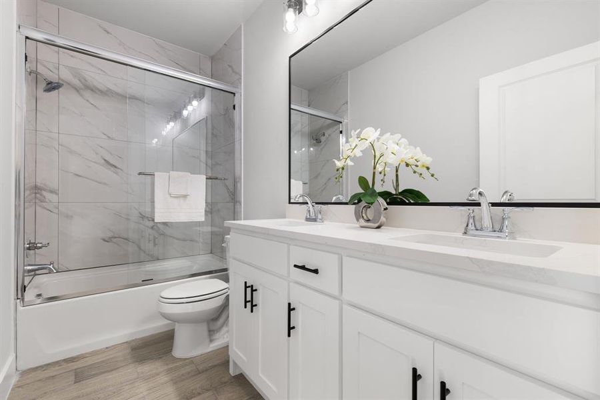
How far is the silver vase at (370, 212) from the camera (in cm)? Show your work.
Endpoints: (354, 208), (387, 208)
Real span ≈ 15.0 cm
Span in pixels = 387 − 354 = 33 px
Focal length ≈ 280 px
Depth = focal length × real span / span in pixels = 280 × 15.0 / 33 = 127.3 cm
